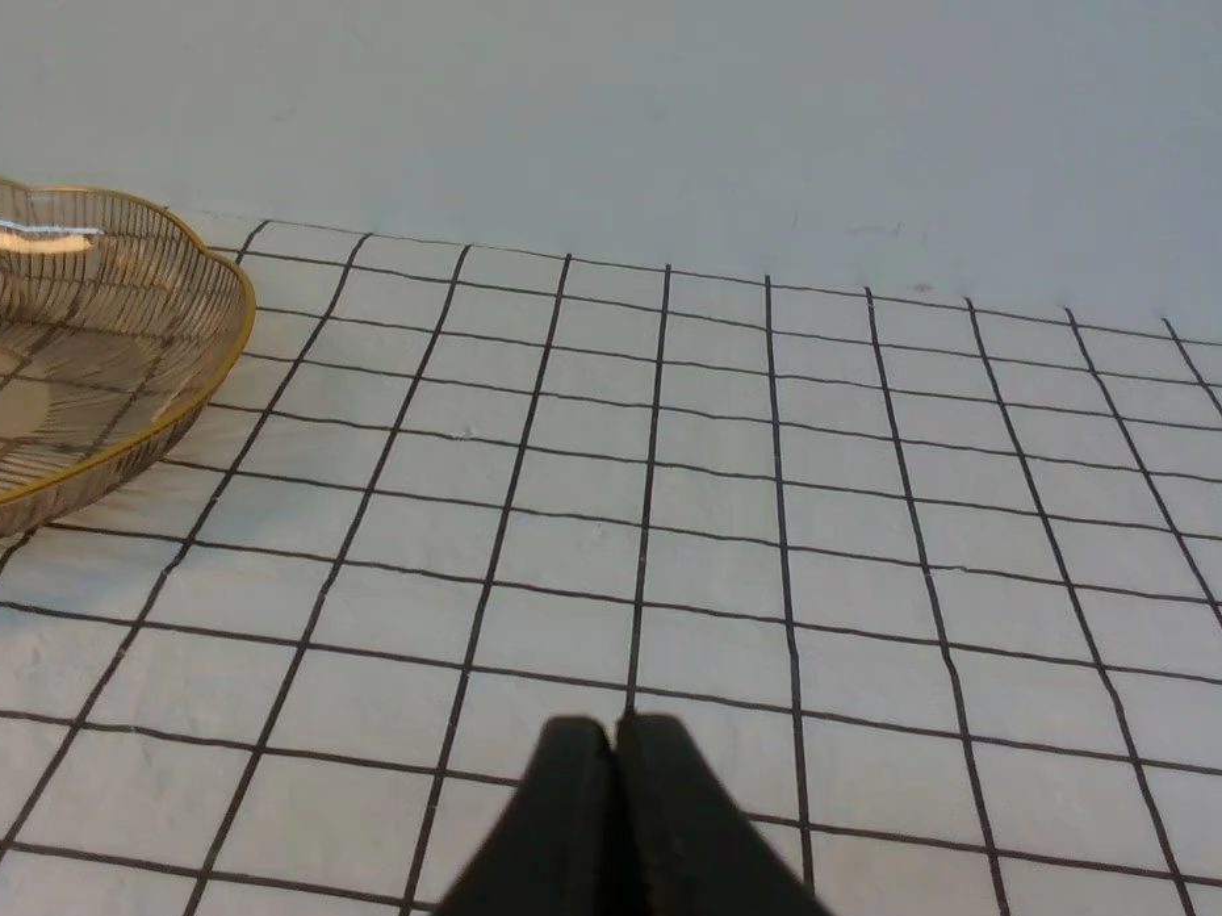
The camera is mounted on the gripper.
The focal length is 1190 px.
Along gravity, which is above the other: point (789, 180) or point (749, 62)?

Point (749, 62)

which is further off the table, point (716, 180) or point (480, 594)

Point (716, 180)

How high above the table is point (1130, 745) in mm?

About 0 millimeters

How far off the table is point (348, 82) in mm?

About 75 millimeters

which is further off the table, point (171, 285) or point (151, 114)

Point (151, 114)

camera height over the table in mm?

About 263 millimeters

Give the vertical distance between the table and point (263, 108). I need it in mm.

About 58 millimeters

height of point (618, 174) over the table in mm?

About 46 millimeters

